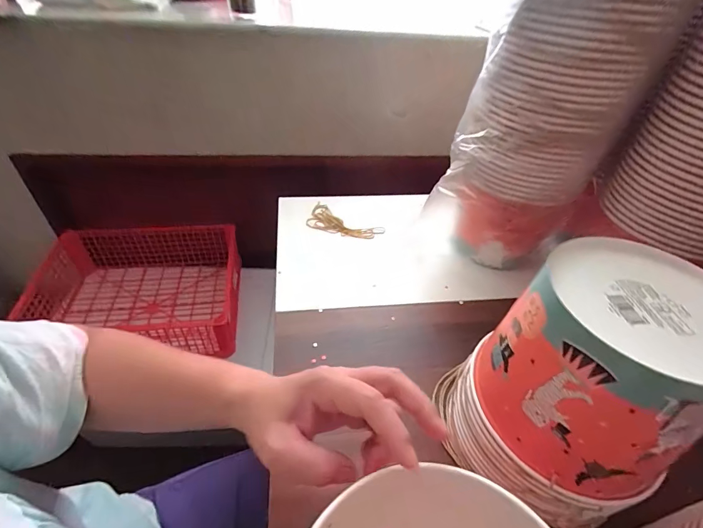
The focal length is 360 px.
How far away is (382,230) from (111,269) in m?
0.851

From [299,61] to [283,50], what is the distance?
0.059m

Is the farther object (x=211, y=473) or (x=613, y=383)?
(x=211, y=473)

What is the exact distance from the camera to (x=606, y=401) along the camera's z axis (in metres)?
0.220

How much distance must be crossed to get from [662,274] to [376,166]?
2.457ft

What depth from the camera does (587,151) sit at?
0.426m

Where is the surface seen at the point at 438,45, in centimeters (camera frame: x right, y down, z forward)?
(19.8, -49.9, 81.9)

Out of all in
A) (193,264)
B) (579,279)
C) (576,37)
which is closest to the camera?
(579,279)

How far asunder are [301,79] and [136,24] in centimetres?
37.9

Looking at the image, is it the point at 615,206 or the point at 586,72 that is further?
the point at 615,206

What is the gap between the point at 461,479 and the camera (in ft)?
0.712

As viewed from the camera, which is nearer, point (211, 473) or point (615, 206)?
point (615, 206)

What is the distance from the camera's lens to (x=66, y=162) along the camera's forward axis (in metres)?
0.821

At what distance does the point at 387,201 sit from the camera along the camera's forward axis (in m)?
0.712

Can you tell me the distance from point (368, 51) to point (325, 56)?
10.4 centimetres

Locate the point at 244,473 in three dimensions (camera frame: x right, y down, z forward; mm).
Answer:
(-148, 290, 496)

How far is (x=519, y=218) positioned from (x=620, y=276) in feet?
0.785

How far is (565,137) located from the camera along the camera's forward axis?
0.416m

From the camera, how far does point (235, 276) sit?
1022 millimetres

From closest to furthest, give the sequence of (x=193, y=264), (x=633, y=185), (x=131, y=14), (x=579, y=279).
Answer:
1. (x=579, y=279)
2. (x=633, y=185)
3. (x=131, y=14)
4. (x=193, y=264)

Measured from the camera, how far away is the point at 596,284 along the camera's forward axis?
25.9 cm

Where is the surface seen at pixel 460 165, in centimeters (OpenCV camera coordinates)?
(14.7, -13.3, 48.3)

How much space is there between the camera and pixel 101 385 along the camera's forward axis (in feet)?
1.002
